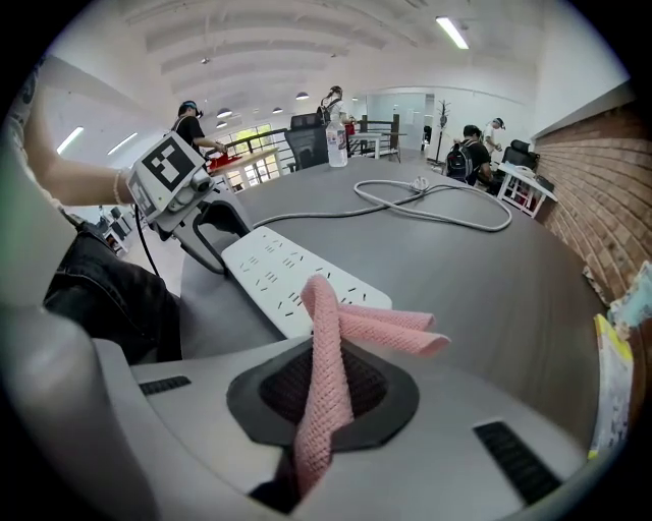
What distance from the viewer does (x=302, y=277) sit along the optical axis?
0.157m

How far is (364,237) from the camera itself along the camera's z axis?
237mm

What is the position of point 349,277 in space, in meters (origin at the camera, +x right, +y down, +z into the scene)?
(0.021, 0.019, 0.149)

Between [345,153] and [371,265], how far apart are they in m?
0.560

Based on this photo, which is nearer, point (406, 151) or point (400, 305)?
point (400, 305)

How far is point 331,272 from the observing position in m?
0.156

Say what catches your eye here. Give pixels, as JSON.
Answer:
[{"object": "cloth", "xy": [335, 346]}]

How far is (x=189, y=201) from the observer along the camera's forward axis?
0.519ft

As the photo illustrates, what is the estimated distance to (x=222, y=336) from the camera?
14.2cm

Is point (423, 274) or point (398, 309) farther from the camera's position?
point (423, 274)

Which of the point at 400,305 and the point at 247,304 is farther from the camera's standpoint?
the point at 247,304

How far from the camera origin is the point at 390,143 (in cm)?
390.0

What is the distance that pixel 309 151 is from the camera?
152.4 cm

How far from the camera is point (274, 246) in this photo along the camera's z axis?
0.197m

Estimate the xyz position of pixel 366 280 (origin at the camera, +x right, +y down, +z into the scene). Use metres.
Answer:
(0.045, 0.027, 0.180)

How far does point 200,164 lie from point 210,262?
0.137 metres

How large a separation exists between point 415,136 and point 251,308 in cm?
631.9

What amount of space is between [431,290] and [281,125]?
5587 mm
